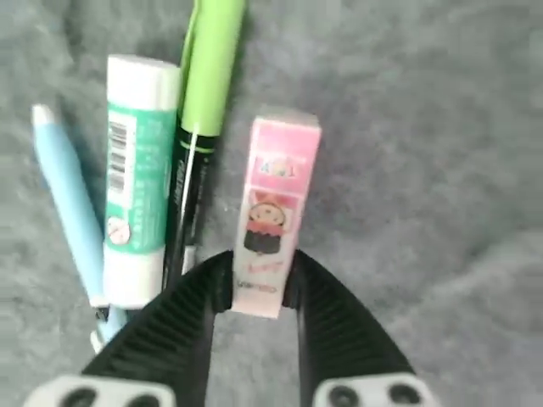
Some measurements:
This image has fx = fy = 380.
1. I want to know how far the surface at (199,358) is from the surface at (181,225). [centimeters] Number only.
4.8
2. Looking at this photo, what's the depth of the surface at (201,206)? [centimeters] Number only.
13.5
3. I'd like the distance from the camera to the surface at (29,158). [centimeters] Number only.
12.9
